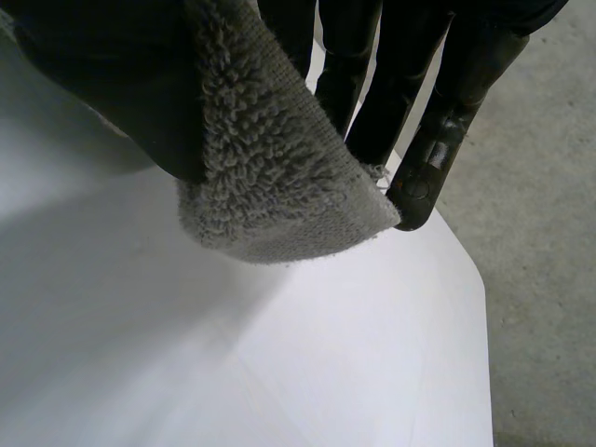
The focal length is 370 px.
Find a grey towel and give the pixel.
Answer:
[270,177]

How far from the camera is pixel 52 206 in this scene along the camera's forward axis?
16.2cm

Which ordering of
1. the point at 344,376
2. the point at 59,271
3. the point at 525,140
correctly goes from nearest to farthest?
the point at 59,271, the point at 344,376, the point at 525,140

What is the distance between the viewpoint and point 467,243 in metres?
0.67

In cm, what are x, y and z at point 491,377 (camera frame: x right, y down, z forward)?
(40.6, 32.5, 75.0)

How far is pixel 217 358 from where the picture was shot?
0.616 ft

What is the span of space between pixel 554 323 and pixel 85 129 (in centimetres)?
78.0

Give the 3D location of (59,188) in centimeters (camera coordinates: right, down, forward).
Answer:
(-10.9, -1.5, 16.8)

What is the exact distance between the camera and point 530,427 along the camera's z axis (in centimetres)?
75.3

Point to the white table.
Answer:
[279, 354]

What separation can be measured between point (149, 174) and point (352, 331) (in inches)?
7.30

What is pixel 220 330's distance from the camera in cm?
19.7

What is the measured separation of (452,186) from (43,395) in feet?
2.11

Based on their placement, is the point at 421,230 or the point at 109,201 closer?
the point at 109,201

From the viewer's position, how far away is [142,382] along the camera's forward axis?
15.6 cm

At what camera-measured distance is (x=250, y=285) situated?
0.23 meters

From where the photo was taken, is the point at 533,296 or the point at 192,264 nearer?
the point at 192,264

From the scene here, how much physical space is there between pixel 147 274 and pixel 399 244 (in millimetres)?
327

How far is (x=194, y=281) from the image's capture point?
0.20 m
